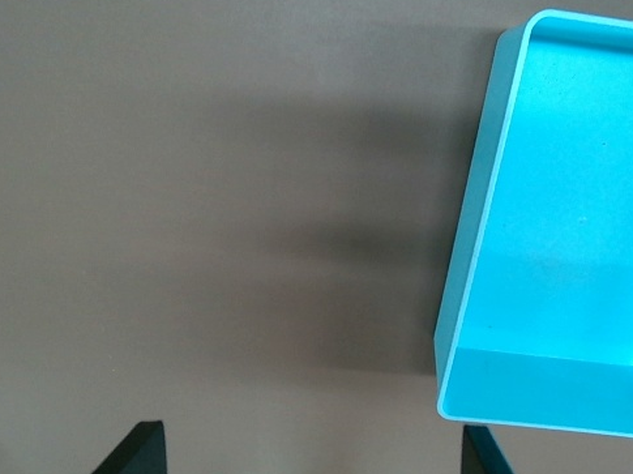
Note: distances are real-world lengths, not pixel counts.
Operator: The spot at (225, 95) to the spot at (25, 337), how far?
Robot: about 33.4 centimetres
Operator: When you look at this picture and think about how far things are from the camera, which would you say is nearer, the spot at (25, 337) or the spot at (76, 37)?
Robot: the spot at (76, 37)
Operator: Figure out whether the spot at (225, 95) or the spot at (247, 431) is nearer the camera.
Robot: the spot at (225, 95)
